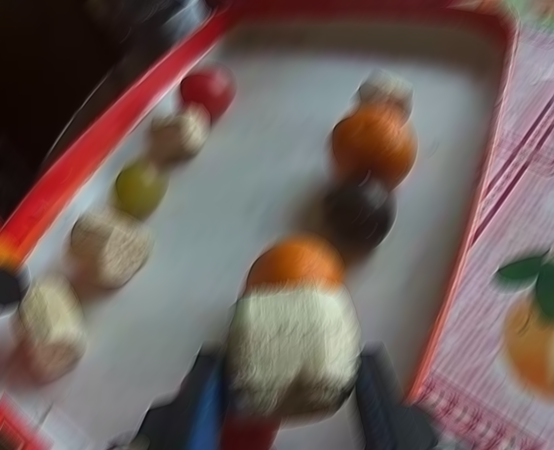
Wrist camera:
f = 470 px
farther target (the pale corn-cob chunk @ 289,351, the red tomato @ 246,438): red tomato
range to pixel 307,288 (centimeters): 11.5
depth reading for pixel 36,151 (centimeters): 112.3
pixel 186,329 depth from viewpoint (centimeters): 18.0
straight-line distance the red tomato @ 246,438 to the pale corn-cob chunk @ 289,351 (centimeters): 4.2
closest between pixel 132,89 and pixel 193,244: pixel 193,244
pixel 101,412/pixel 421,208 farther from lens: pixel 421,208
